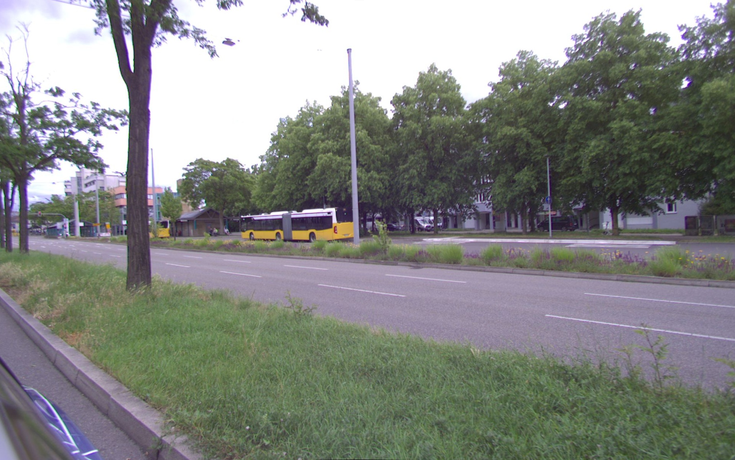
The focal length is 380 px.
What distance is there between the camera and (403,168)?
35509 millimetres

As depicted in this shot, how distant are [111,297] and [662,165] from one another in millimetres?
28973

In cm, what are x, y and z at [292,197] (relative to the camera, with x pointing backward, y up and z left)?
(-4360, 343, 793)

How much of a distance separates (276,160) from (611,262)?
42723 mm

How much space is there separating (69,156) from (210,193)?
127ft

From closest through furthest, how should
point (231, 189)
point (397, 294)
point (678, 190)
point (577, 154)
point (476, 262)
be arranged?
point (397, 294), point (476, 262), point (678, 190), point (577, 154), point (231, 189)

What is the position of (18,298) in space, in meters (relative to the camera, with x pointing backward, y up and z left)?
(-9.22, -1.63, 8.30)

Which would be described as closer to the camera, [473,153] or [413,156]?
[473,153]

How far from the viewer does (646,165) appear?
24.1 m

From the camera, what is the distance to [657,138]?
23.3 m

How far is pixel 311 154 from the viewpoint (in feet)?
123

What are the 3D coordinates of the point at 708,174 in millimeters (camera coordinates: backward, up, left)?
(-23305, 3219, -21126)

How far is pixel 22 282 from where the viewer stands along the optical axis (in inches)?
408

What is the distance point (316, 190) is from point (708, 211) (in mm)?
35982

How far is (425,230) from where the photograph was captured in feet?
194

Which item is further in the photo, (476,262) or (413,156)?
(413,156)

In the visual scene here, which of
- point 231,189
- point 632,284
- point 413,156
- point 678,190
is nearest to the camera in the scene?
point 632,284

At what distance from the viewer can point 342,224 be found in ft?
110

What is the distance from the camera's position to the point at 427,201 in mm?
34695

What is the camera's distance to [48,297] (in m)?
8.04

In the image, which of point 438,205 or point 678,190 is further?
point 438,205

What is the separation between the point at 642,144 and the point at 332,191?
23.7 meters

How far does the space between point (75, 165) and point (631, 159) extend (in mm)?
33245
